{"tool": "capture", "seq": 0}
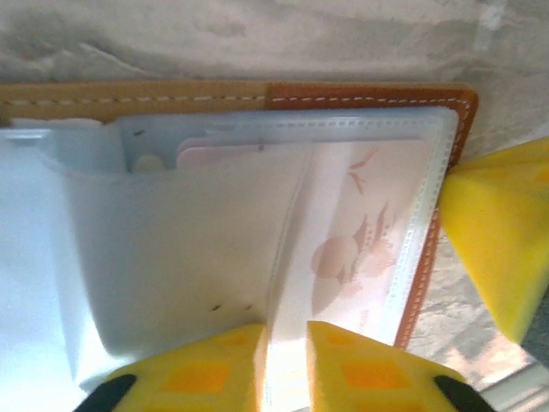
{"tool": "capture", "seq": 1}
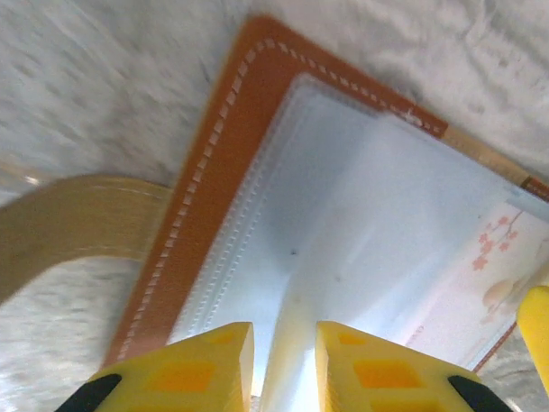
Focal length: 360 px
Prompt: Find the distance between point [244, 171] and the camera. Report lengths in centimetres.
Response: 8.5 cm.

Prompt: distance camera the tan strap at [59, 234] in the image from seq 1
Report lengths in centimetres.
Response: 8.0 cm.

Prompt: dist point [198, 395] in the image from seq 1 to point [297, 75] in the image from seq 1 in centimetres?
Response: 6.5 cm.

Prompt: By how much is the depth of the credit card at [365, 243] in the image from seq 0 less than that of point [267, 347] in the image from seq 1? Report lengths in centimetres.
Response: 2.4 cm.

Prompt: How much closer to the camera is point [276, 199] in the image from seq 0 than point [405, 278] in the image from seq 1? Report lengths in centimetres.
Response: 3.9 cm.

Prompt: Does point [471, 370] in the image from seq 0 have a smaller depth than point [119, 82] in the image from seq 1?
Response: No.

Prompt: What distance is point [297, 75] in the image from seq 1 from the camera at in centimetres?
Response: 7.7 cm.

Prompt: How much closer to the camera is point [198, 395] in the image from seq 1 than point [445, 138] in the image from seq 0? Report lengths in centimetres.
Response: 2.9 cm.

